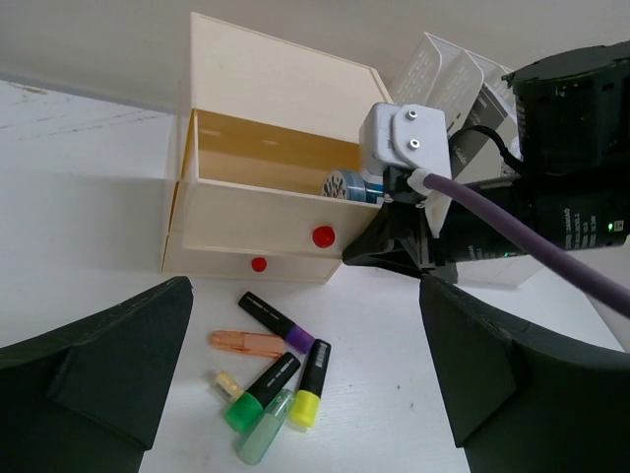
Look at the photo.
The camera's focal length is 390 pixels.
The straight-line distance between the gripper tips and the red knob @ (322,234) is 17 centimetres.
